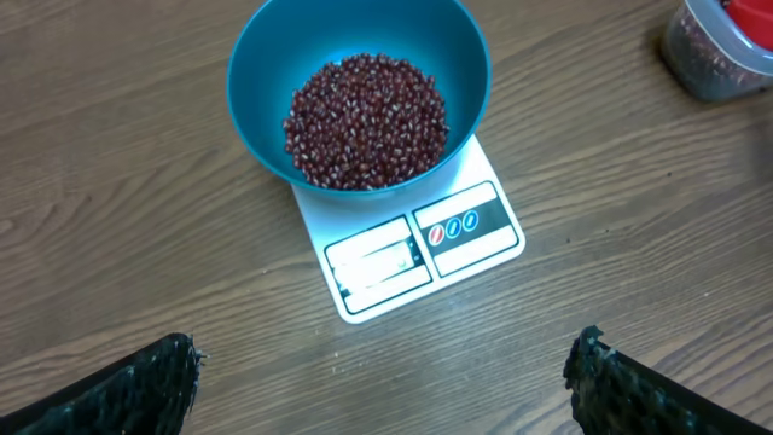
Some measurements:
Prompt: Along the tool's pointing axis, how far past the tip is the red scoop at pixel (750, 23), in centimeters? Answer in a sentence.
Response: The forward offset of the red scoop at pixel (750, 23) from the gripper's fingertips along the approach axis is 27 centimeters.

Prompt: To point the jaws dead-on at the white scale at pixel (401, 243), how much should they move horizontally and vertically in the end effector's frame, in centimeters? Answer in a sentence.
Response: Aligning the claw with the white scale at pixel (401, 243) in the tool frame takes 1 centimeter to the right and 8 centimeters down.

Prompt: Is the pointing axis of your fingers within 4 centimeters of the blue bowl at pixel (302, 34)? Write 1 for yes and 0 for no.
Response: 0

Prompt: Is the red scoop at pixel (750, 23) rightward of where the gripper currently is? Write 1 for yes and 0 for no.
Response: 1

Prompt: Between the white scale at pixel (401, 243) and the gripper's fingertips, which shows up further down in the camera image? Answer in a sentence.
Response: In the camera image, the gripper's fingertips appear further down.

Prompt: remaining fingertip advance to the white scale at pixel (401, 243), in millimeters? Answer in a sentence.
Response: The remaining forward travel before the fingers are even with the white scale at pixel (401, 243) is 190 millimeters.

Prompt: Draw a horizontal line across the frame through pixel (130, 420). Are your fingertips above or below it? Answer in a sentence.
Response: In the frame, the fingertips are above pixel (130, 420).

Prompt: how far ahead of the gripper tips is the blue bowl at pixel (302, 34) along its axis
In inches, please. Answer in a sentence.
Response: The approach-axis offset between the TCP and the blue bowl at pixel (302, 34) is 10 inches.

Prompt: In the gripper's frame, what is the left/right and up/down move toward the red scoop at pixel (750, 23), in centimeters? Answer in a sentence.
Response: The in-plane displacement from the gripper axis to the red scoop at pixel (750, 23) amounts to 28 centimeters right and 7 centimeters up.

